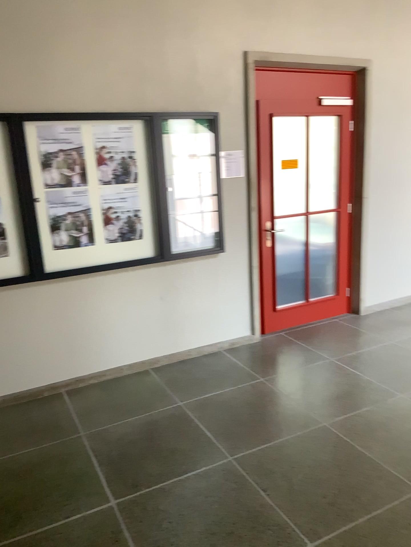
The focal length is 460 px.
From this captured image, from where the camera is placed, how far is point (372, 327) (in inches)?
173

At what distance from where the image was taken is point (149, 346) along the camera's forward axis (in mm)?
3752

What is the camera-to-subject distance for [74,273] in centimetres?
336

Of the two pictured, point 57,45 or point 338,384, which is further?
point 338,384

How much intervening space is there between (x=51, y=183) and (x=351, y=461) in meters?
2.57

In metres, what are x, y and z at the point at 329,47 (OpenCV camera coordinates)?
(1.09, -1.93, 3.98)

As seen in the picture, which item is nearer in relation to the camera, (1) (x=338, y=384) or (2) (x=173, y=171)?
(1) (x=338, y=384)

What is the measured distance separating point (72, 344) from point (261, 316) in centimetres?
172

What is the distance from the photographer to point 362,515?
82.8 inches

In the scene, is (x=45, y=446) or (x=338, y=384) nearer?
(x=45, y=446)

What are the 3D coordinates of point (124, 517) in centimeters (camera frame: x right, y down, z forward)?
(-38, 118, 215)

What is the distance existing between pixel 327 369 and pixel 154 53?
272 cm

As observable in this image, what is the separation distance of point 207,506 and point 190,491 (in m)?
0.14

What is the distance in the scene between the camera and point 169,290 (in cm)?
375

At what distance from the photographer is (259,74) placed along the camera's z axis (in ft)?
12.5

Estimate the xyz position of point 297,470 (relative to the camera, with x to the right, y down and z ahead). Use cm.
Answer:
(49, 108, 242)

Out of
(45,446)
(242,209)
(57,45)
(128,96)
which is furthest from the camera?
(242,209)

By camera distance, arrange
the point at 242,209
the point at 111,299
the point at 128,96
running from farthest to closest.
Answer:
1. the point at 242,209
2. the point at 111,299
3. the point at 128,96

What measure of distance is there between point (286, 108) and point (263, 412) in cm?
257

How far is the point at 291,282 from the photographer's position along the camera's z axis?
172 inches

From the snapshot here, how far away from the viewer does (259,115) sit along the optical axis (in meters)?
3.88

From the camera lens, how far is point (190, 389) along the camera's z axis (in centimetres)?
335

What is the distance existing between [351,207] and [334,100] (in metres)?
1.03
